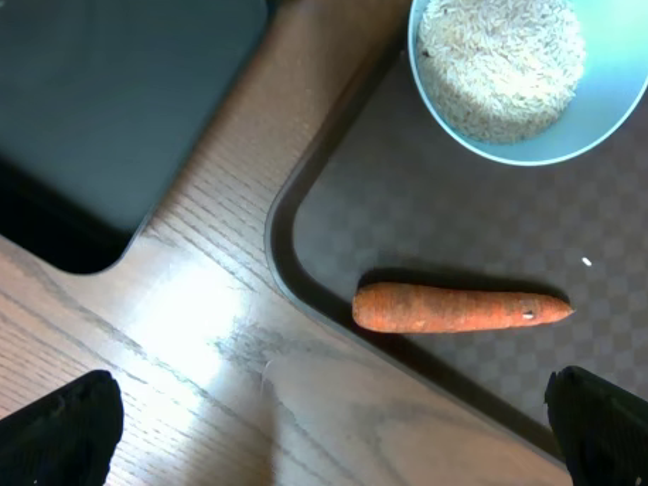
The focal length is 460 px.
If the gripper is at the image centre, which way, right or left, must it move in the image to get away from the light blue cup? left
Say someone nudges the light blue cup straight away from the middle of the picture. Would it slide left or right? right
